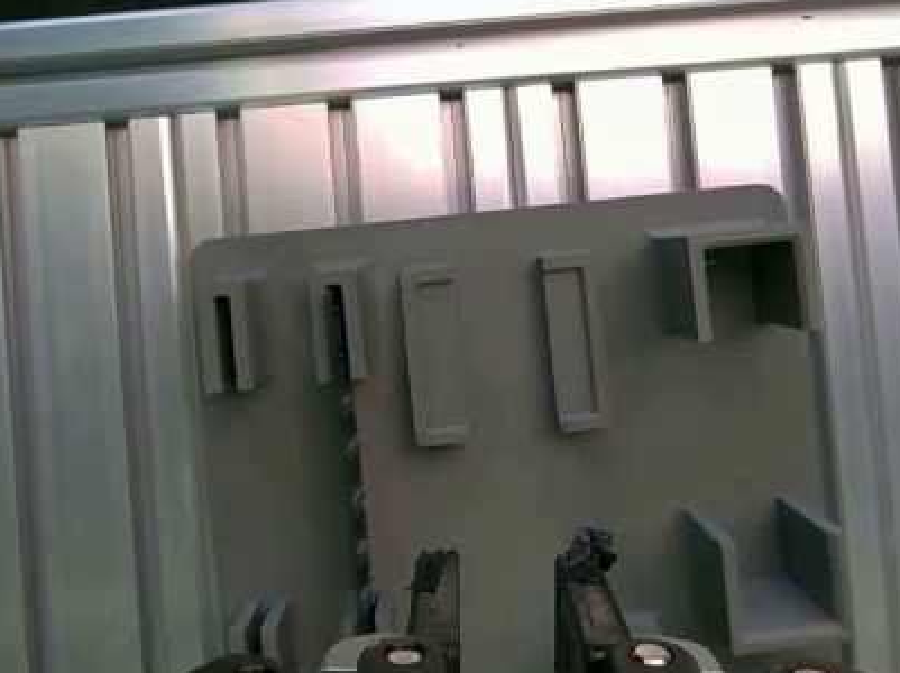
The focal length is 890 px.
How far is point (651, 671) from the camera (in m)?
0.109
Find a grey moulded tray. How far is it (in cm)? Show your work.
Pixel: (548, 369)
Endpoints: (213, 502), (820, 440)
Apparent size = √((820 - 213)² + (502 - 440)²) = 610 px
Physical size ≈ 20.9 cm
Depth = focal length · physical size / apparent size = 890 · 20.9 / 610 = 30.5 cm
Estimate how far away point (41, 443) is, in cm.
30.7
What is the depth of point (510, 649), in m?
0.300
